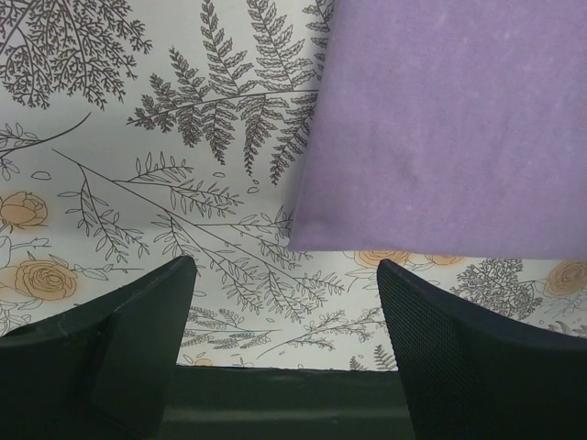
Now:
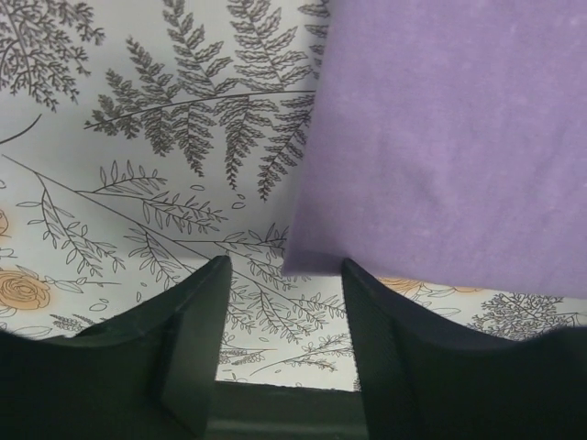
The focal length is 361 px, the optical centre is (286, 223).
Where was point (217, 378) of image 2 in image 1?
[226, 363]
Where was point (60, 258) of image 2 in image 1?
[90, 246]
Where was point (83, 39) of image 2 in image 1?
[134, 49]
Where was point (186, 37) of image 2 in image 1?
[218, 47]
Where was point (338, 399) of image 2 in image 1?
[336, 380]
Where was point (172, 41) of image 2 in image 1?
[206, 50]
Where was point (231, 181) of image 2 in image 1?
[248, 168]
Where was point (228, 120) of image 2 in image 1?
[248, 115]
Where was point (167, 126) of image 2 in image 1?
[197, 121]
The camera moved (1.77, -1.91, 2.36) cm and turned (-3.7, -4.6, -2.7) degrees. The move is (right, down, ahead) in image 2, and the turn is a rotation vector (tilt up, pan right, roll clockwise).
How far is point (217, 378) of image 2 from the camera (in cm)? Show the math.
Match in image 1: (226, 363)
Lens distortion: small
With the camera's turn undone = (226, 363) rotated by (3.7, 4.6, 2.7) degrees = (251, 333)
Disparity in y = 333 - 378 = -45 px
Pixels from centre = 333 - 223 = 110 px
Depth = (focal length · move down - pixels from centre · move ahead) / disparity = (361 · (-1.91) - 110 · 2.36) / (-45) = (-689.51 - 259.6) / (-45) = -949.11 / (-45) = 21.1 cm
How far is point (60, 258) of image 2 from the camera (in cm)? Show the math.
Match in image 1: (90, 246)
Lens distortion: small
With the camera's turn undone = (90, 246) rotated by (3.7, 4.6, 2.7) degrees = (126, 214)
Disparity in x = 126 - 60 = 66 px
Pixels from centre = 126 - 286 = -160 px
Depth = (focal length · move right - pixels from centre · move ahead) / disparity = (361 · 1.77 - (-160) · 2.36) / 66 = (638.97 - (-377.6)) / 66 = 1016.57 / 66 = 15.4 cm
